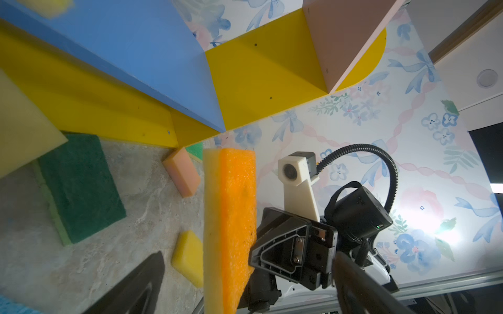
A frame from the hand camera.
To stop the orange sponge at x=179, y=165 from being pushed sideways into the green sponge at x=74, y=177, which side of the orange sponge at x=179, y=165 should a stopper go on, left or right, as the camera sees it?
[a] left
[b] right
[a]
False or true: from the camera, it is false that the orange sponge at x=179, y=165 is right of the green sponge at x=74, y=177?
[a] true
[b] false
[b]
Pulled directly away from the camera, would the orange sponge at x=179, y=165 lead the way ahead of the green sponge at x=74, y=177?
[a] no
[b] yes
[b]
